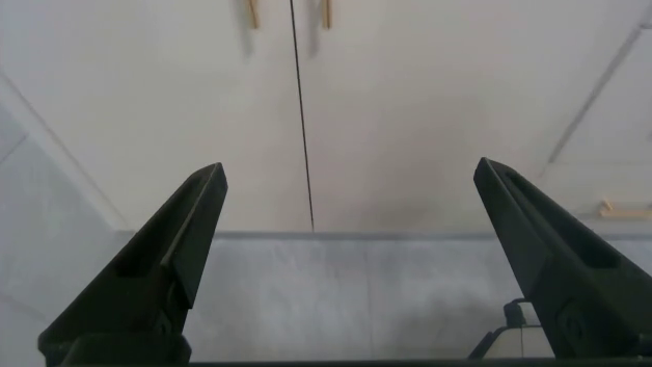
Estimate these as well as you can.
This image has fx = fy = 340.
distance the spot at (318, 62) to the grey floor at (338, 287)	0.561m
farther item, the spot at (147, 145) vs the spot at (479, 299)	The spot at (479, 299)
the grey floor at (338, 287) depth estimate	0.829m
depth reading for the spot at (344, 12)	0.401m
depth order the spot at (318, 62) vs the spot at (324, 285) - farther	The spot at (324, 285)
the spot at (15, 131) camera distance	0.547m
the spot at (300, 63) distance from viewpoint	0.455m
